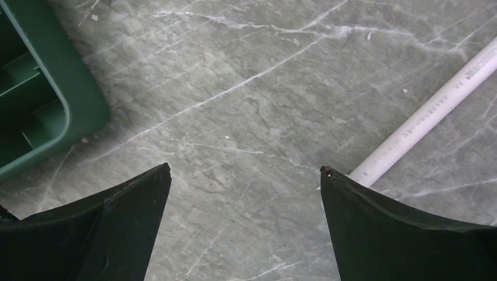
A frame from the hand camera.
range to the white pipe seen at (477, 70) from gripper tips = 299 mm
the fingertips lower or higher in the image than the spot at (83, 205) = higher
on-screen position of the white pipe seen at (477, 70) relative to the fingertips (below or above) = above
